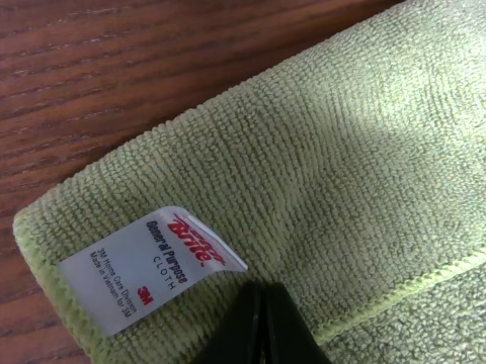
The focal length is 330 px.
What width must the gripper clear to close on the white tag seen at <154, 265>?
Probably around 2.3 cm.
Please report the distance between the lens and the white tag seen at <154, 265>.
It's about 8.7 cm away.
